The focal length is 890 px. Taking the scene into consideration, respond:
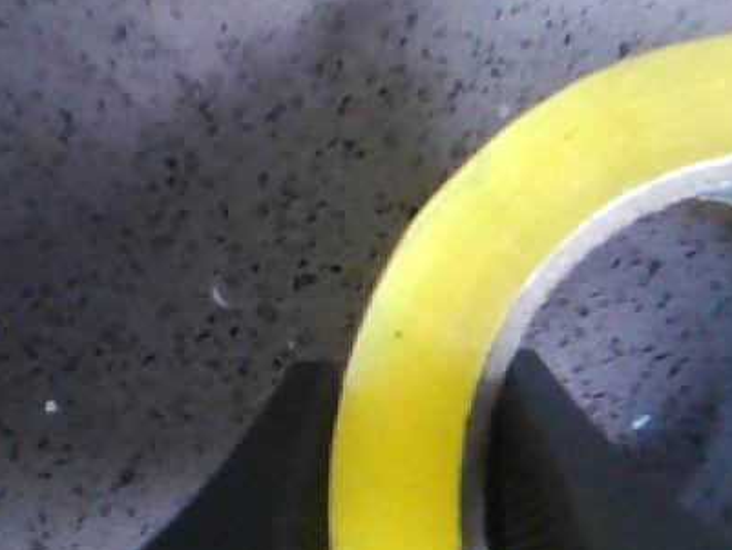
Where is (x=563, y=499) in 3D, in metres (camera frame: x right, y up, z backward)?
(0.017, -0.019, -0.077)

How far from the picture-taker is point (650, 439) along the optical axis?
0.16m

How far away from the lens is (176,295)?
16.6 centimetres

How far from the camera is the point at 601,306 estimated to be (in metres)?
0.16

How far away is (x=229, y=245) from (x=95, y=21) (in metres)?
0.05

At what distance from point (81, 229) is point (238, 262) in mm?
28

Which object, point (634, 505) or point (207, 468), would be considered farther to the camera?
point (207, 468)

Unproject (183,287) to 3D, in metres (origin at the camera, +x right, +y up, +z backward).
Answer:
(-0.033, -0.002, -0.166)

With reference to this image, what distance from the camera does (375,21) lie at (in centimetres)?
16.5

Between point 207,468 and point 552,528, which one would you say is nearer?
point 552,528

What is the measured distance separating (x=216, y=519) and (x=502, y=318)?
0.04m

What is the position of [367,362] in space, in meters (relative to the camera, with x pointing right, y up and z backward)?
(0.000, -0.009, -0.098)

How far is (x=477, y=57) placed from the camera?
0.537 feet

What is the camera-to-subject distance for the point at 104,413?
165 millimetres

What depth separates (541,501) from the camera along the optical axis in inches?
3.23

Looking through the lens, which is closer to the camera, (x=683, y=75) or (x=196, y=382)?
(x=683, y=75)

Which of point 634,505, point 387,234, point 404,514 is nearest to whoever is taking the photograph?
point 634,505

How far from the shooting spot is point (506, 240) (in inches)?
3.77

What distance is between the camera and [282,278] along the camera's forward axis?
16.6 cm

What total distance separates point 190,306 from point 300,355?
2.2 cm

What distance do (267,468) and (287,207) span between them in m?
0.09

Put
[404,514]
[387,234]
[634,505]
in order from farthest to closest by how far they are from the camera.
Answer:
[387,234] > [404,514] > [634,505]

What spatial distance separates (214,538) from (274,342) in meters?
0.09
